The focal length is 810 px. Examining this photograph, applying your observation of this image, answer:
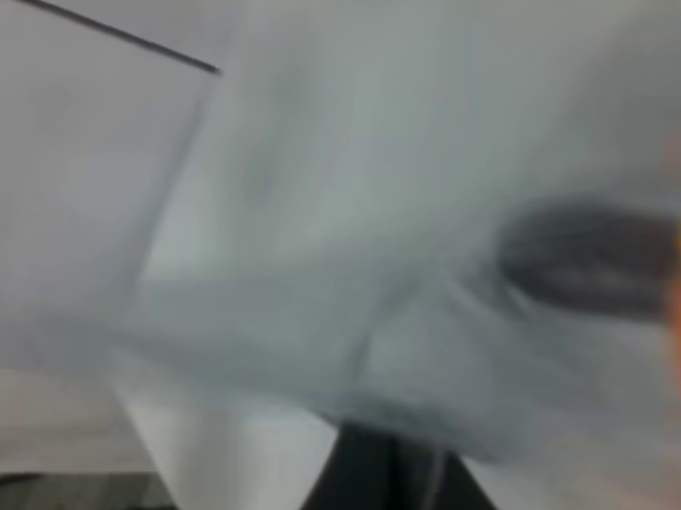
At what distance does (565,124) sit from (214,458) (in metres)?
0.406

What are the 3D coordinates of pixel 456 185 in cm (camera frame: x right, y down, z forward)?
(7.3, -4.4, 50.6)

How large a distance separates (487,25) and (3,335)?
0.635 metres

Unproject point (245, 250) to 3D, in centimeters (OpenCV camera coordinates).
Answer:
(-8.2, -0.4, 70.5)

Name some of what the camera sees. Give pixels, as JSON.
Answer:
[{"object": "eggplant", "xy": [591, 260]}]

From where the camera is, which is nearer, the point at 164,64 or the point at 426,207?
the point at 426,207

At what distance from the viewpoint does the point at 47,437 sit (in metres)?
1.559

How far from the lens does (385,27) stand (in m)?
0.598

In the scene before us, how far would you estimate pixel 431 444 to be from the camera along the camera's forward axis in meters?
0.105

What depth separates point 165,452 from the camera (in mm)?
745

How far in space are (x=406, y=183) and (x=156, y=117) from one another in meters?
0.388

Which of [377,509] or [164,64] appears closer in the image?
[377,509]

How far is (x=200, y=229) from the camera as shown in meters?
0.780

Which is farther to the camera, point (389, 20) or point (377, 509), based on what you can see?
point (389, 20)

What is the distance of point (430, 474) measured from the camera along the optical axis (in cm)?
9.5

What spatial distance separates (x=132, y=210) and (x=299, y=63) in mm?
295

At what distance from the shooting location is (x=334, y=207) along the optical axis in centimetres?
60.7

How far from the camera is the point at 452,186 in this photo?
50.9 centimetres
